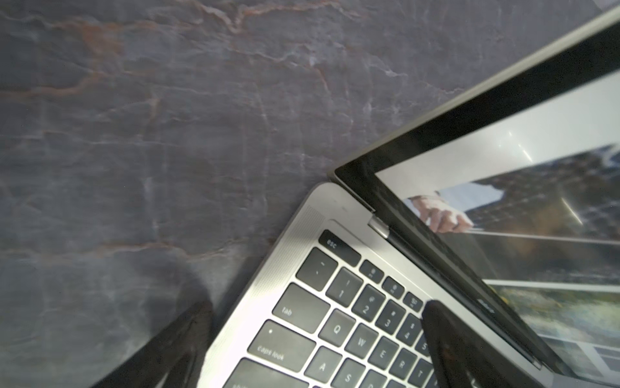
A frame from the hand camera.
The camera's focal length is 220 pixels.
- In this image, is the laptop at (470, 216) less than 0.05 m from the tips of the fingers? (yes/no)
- no
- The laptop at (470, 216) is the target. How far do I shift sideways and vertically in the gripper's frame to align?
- 0.065 m right, 0.039 m up
